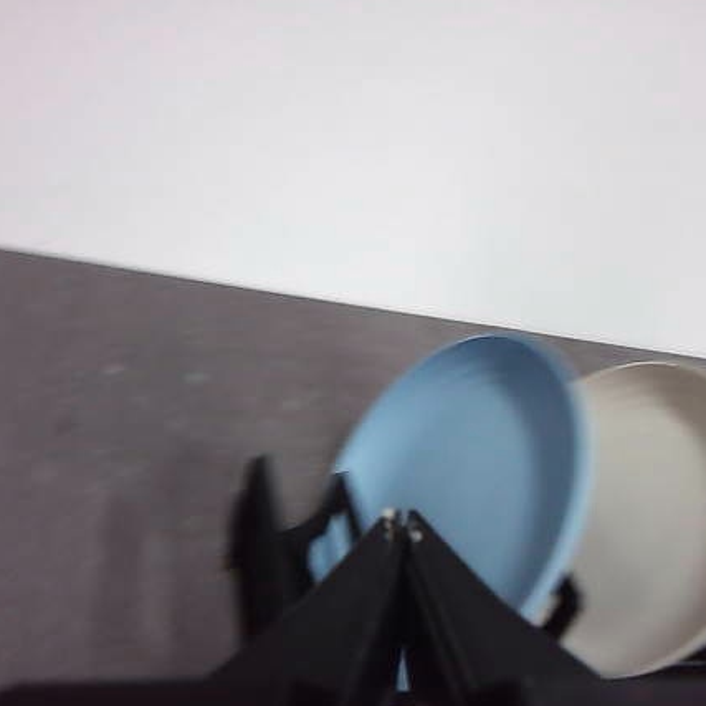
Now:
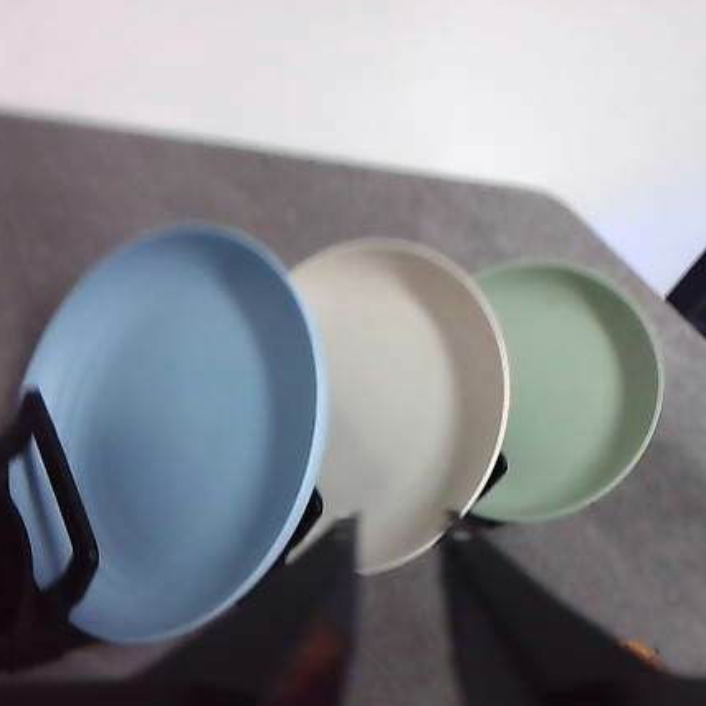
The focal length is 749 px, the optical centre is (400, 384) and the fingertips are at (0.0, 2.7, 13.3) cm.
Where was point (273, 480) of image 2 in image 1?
[530, 559]
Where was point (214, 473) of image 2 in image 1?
[480, 548]
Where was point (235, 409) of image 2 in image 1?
[505, 491]
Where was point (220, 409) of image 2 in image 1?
[493, 491]
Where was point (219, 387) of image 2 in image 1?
[493, 473]
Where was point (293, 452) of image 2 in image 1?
[548, 531]
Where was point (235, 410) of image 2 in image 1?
[505, 492]
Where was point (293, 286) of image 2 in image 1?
[569, 388]
